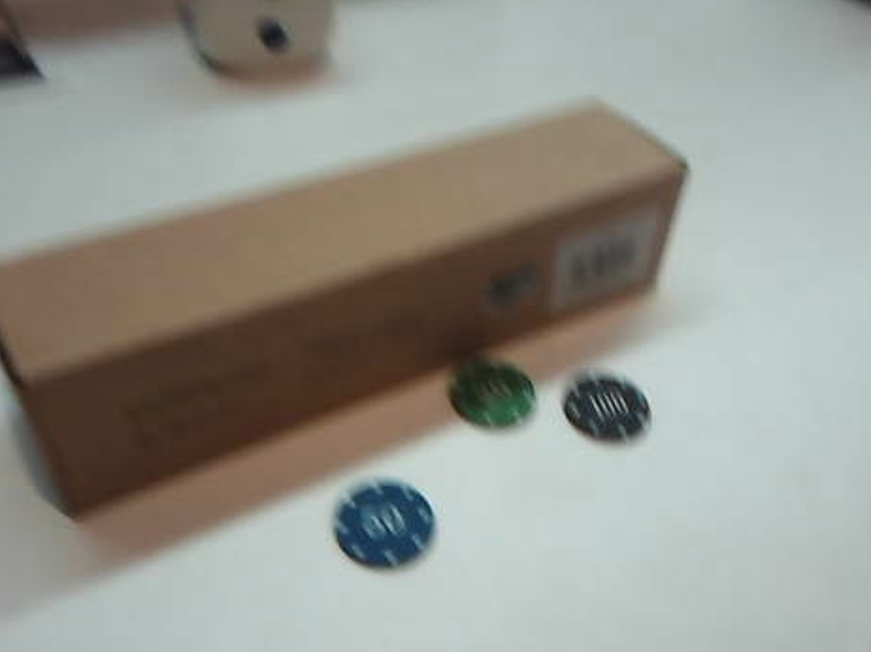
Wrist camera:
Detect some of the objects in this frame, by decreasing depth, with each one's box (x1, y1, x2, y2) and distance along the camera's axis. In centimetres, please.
- black poker chip: [564, 373, 652, 443]; 37.5 cm
- green poker chip: [451, 358, 535, 428]; 37.3 cm
- blue poker chip: [334, 481, 436, 567]; 32.3 cm

